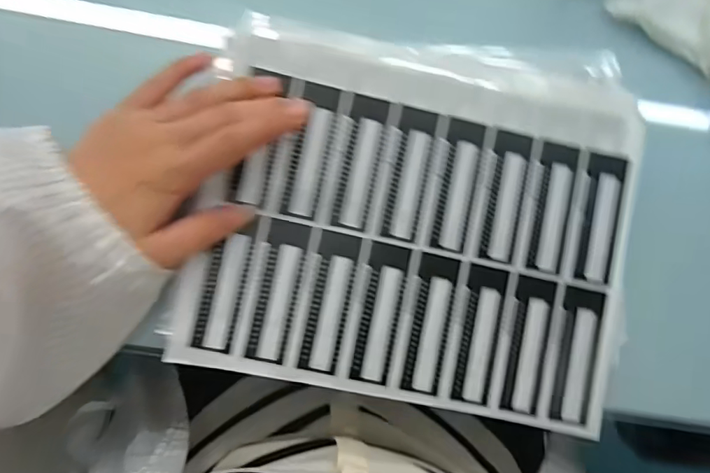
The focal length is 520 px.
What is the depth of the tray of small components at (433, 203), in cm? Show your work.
Opposite edges: (197, 197), (622, 276)
Physical size ≈ 27.6 cm
Size in pixels = √((622 - 197)² + (276 - 197)²) = 432 px
Distance = focal length × physical size / size in pixels = 520 × 27.6 / 432 = 33.2 cm
